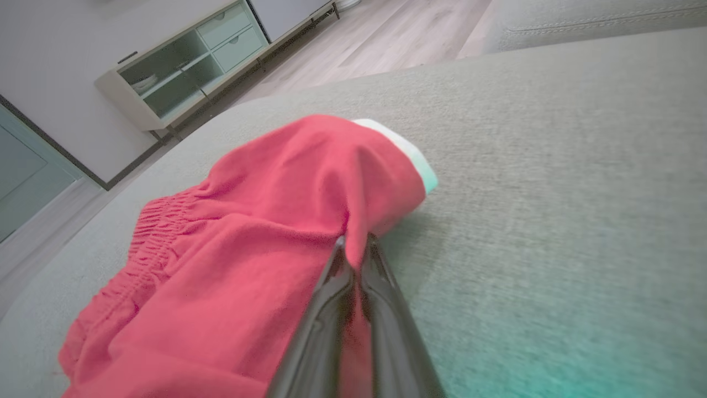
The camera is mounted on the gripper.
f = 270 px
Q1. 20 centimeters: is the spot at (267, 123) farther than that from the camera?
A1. yes

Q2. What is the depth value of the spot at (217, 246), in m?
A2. Around 0.106 meters.

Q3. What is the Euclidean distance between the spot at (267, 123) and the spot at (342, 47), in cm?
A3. 182.8 centimeters or so.

